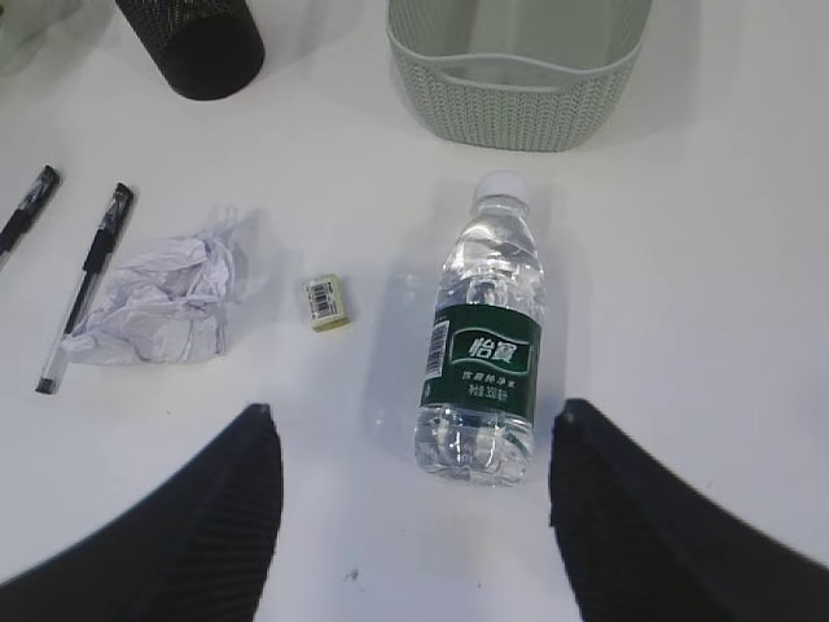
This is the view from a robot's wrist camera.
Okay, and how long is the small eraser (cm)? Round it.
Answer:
3 centimetres
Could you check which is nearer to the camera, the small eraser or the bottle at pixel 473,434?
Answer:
the bottle
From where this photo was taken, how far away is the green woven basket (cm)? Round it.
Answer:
35 centimetres
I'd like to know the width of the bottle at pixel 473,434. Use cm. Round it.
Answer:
6 centimetres
